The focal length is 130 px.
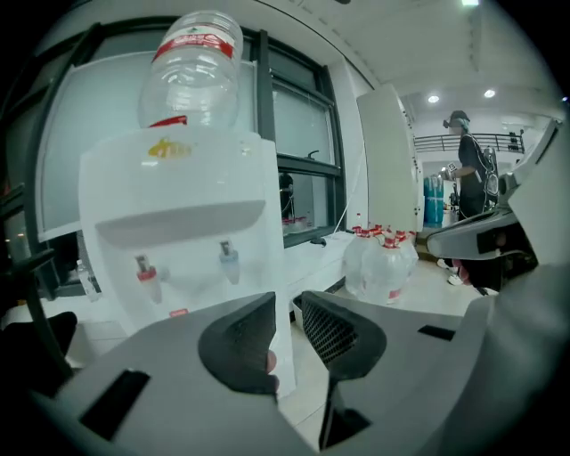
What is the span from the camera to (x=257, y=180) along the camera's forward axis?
183 mm

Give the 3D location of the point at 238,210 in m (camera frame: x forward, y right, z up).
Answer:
(0.182, -0.068, 0.023)

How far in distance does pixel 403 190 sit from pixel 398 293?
2.694 ft

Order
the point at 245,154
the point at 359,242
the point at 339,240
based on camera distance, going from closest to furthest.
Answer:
the point at 245,154 → the point at 359,242 → the point at 339,240

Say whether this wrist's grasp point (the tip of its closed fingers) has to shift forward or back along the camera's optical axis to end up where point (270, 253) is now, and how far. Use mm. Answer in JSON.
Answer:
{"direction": "forward", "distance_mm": 109}

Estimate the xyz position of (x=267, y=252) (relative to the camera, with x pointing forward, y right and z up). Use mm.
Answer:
(221, -31, -42)

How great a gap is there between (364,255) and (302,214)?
3.539 ft

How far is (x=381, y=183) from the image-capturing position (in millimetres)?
1026

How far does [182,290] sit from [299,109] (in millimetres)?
1461

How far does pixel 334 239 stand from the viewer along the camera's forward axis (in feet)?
3.905

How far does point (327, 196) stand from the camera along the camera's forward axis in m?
1.487

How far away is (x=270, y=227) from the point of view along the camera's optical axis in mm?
210

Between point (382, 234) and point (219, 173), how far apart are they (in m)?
0.909

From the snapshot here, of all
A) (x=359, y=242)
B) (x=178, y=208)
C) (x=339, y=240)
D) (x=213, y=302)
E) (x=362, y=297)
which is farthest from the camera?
(x=339, y=240)

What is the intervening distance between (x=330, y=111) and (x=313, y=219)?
1.304 metres

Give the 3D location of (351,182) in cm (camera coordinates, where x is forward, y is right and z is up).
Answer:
(124.8, 65.9, 45.9)

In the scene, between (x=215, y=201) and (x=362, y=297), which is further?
(x=362, y=297)

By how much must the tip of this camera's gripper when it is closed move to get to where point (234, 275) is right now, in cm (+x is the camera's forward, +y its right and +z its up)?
(6.5, -8.0, -1.5)

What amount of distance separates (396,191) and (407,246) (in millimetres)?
541

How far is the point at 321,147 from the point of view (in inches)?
46.69

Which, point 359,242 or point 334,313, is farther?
point 359,242

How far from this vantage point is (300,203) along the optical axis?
169.5 cm

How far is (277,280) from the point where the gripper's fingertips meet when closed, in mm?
130

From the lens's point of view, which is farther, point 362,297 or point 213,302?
point 362,297

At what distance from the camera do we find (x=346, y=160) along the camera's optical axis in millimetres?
1250

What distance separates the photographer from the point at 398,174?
891 mm

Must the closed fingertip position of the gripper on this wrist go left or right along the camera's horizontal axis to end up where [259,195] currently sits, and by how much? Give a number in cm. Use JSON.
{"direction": "left", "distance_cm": 4.6}
